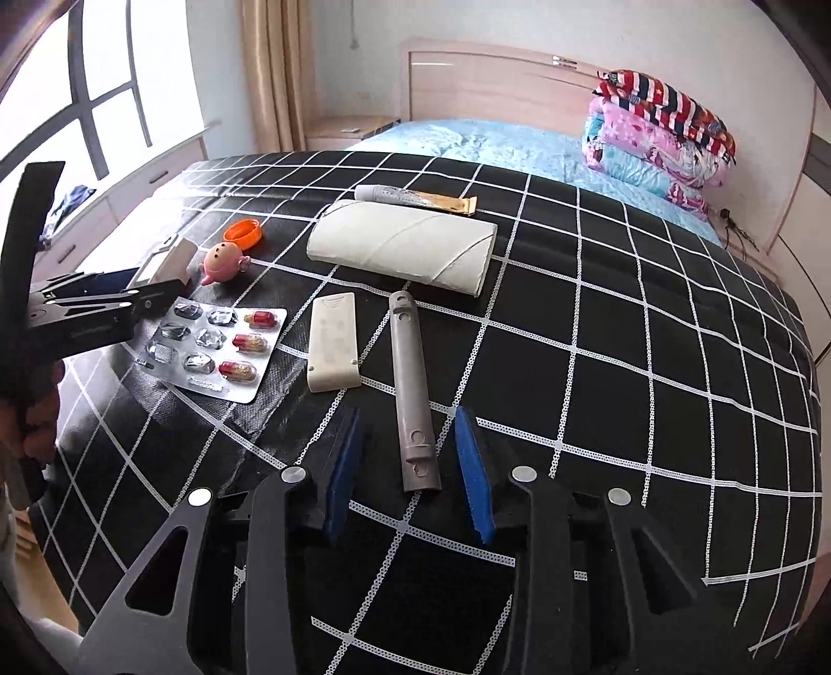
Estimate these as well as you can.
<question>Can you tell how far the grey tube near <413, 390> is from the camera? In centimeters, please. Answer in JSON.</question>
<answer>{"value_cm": 12.5}</answer>
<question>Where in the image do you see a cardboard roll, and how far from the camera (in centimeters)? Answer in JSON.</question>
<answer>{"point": [403, 244], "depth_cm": 15.7}</answer>
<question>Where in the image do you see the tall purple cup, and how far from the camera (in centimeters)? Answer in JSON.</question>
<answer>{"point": null, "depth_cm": null}</answer>
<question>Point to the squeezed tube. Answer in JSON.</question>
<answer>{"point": [416, 199]}</answer>
